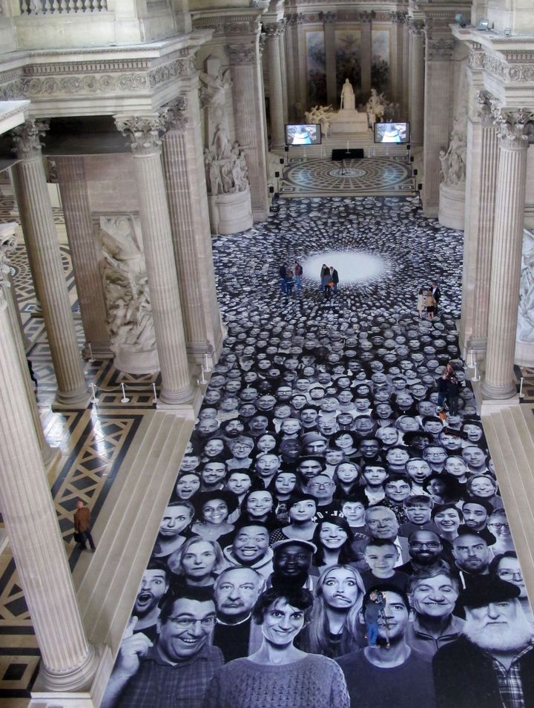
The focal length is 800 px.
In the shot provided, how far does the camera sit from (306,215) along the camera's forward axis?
3497 cm

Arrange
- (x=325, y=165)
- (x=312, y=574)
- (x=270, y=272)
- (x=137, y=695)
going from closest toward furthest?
(x=137, y=695), (x=312, y=574), (x=270, y=272), (x=325, y=165)

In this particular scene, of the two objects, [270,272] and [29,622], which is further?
[270,272]

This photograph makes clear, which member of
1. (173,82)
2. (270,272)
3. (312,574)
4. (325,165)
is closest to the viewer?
(312,574)

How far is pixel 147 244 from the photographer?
58.7 ft

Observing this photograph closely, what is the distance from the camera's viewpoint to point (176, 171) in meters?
19.4

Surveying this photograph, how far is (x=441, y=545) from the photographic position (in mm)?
15219

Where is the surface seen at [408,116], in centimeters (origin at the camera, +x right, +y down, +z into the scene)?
(849, -1424, 4781)

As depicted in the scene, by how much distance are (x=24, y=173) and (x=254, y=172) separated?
59.8ft

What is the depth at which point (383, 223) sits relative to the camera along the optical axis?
33.3 m

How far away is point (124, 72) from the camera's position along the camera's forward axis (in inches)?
614

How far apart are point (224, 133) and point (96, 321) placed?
12.7 m

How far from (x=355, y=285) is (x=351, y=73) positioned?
28575mm

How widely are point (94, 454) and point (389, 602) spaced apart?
303 inches

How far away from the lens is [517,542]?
15.0m

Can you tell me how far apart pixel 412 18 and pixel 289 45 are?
1552cm

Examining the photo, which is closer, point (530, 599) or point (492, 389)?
point (530, 599)

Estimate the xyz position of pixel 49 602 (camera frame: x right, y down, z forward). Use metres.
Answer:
(-3.09, 3.52, 11.30)

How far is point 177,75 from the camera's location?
59.3 feet

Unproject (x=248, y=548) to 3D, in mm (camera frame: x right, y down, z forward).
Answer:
(-368, 3784, 15461)

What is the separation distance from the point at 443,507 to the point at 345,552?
241 centimetres

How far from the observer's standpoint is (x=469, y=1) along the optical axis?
2938 centimetres
